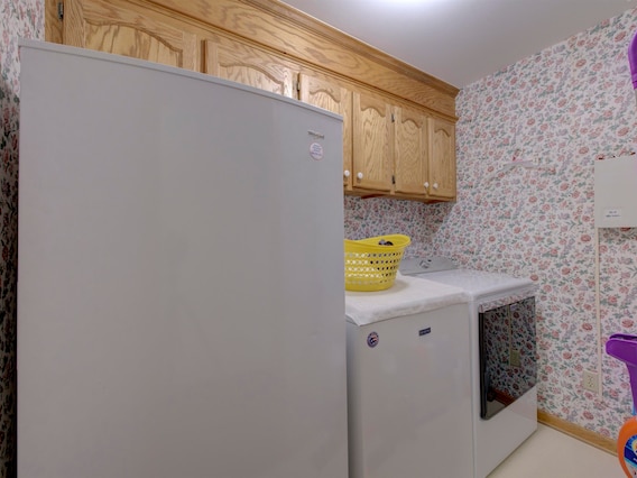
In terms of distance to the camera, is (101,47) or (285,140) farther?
(101,47)

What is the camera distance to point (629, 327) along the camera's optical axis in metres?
1.57

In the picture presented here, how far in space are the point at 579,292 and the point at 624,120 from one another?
102cm

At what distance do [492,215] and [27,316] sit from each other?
249 cm

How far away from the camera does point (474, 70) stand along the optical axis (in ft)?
6.85

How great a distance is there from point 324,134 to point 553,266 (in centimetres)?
190

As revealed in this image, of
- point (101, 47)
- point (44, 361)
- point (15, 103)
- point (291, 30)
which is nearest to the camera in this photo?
point (44, 361)

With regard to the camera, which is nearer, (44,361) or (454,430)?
(44,361)

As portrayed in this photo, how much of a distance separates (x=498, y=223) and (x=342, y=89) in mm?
1495

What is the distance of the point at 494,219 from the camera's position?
216cm

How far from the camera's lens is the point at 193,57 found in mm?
1282

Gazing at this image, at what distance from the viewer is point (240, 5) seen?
1.40 m

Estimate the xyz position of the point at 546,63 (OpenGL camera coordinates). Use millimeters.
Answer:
(1507, 1157, -1865)

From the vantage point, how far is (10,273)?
69 centimetres

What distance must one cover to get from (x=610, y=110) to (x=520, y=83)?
57cm

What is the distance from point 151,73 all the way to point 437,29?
67.4 inches

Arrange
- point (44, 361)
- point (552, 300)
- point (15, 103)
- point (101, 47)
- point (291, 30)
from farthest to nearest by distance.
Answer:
point (552, 300)
point (291, 30)
point (101, 47)
point (15, 103)
point (44, 361)

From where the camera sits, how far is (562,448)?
1692 millimetres

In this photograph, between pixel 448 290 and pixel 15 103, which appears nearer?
pixel 15 103

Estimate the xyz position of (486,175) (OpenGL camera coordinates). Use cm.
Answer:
(129, 49, -219)

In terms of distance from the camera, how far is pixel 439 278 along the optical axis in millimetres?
1918

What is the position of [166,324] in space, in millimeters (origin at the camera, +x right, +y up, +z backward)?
(-318, -180, -615)

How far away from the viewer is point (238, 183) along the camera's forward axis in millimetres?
694
